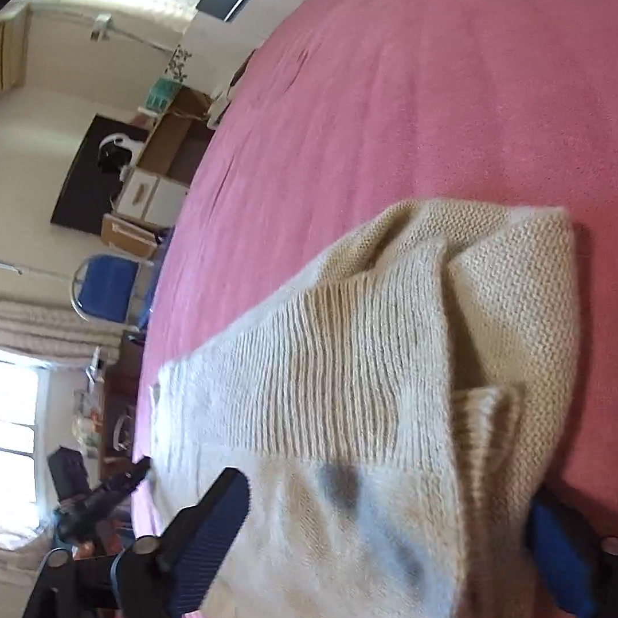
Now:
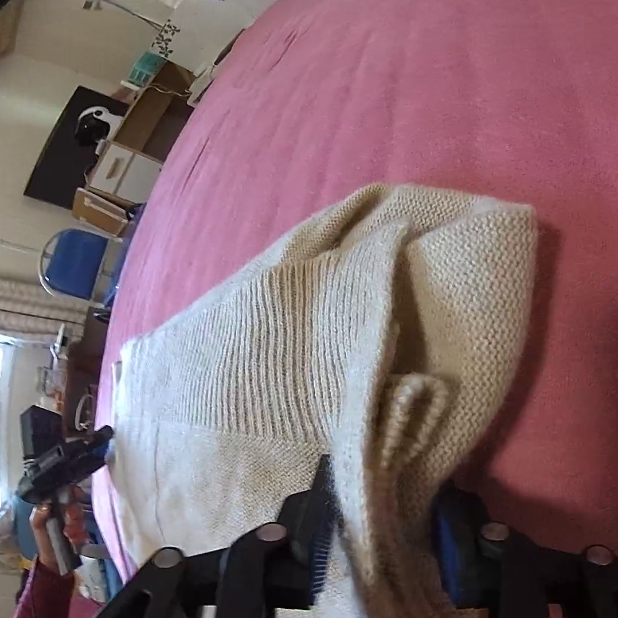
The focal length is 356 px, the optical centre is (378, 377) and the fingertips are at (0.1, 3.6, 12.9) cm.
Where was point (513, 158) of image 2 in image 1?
[541, 167]
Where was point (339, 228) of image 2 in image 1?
[372, 247]
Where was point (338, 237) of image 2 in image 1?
[372, 256]
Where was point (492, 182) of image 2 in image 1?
[522, 192]
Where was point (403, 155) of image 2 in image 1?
[431, 168]
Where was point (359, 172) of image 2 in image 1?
[388, 188]
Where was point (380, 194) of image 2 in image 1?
[411, 210]
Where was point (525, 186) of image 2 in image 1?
[556, 195]
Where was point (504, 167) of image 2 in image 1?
[533, 176]
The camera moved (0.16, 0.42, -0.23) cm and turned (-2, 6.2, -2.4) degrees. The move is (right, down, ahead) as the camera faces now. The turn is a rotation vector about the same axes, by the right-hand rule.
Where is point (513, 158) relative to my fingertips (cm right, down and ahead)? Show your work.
Match in image 1: (541, 167)
Lens distortion: too large to triangulate
Estimated depth ≈ 11.7 cm
Right of the camera ≈ 5.5 cm
Down from the camera ≈ -8.9 cm
From the fingertips = (right, down, depth) - fingertips = (5.5, -8.9, 11.7) - (0.1, 3.6, 12.9) = (5.4, -12.5, -1.2) cm
Would closing now pinch that exact spot? no
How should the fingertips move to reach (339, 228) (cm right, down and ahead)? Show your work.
Match in image 1: (372, 247)
Lens distortion: small
Without the rotation = (372, 247) rotated by (2, -6.2, 2.4) degrees = (339, 231)
Shift in y = 231 - 228 = 3 px, too small to triangulate
Estimated depth ≈ 15.8 cm
Right of the camera ≈ -1.9 cm
Down from the camera ≈ -7.1 cm
From the fingertips = (right, down, depth) - fingertips = (-1.9, -7.1, 15.8) - (0.1, 3.6, 12.9) = (-2.0, -10.7, 2.9) cm
Would closing now pinch that exact spot? no
